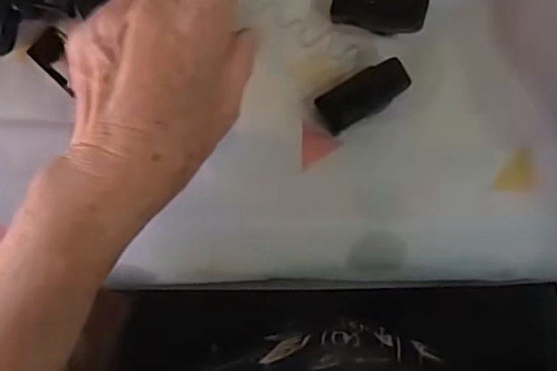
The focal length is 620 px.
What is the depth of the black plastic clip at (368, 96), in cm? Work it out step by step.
Edge pixels: (317, 120), (406, 71)
True size ≈ 5.6 cm
Apparent size = √((406 − 317)² + (120 − 71)²) = 102 px
Distance from the camera = focal length × true size / apparent size = 620 × 5.6 / 102 = 34.0 cm
